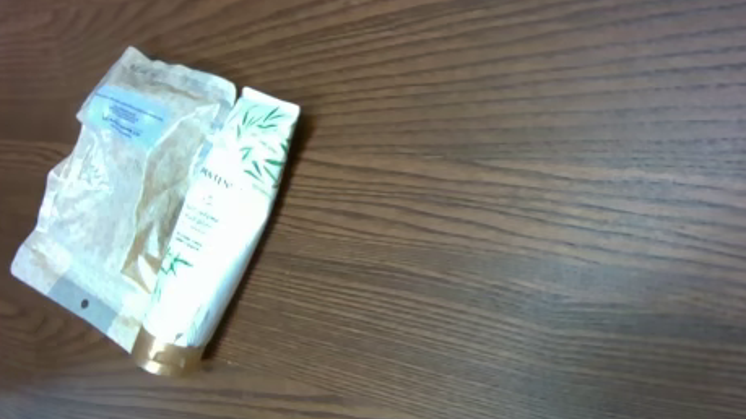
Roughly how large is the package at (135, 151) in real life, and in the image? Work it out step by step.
True size ≈ 21.9 cm
Edges: (69, 308), (171, 66)
Size in the image = √((171 − 69)² + (308 − 66)²) = 263 px
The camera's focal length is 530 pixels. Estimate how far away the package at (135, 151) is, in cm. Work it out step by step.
Distance = focal length × true size ÷ size in the image = 530 × 21.9 ÷ 263 = 44.1 cm
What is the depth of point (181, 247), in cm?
37.1
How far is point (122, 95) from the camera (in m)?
0.406
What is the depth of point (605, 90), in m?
0.289
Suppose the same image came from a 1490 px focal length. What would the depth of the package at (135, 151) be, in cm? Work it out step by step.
Distance = focal length × true size ÷ size in the image = 1490 × 21.9 ÷ 263 = 124.1 cm
